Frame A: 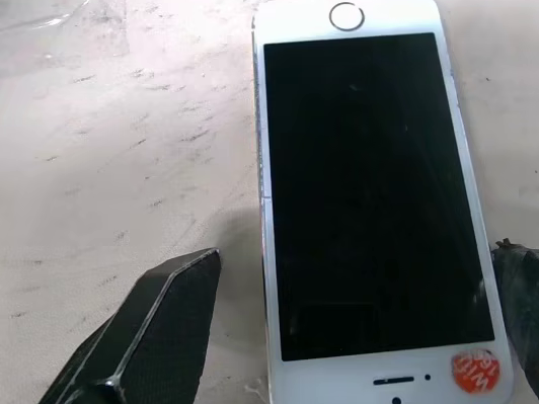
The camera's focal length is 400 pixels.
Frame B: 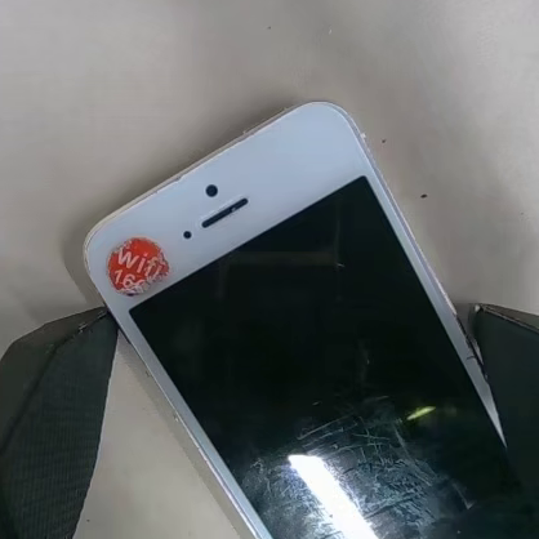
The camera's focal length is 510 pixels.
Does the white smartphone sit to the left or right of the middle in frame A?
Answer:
right
